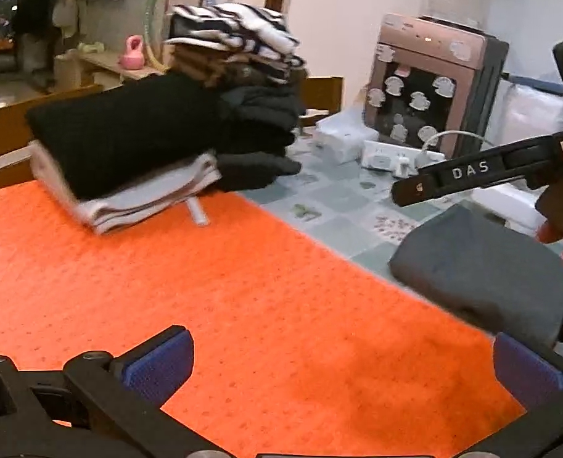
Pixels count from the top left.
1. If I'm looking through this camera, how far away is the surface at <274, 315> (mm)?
Around 536 mm.
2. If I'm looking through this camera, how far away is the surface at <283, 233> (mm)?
Around 711 mm.
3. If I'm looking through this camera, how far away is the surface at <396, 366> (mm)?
Around 477 mm.
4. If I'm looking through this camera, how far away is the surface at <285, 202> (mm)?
Around 805 mm.
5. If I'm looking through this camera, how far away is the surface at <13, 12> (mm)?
Around 4337 mm.
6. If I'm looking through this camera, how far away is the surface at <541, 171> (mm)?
Around 258 mm.
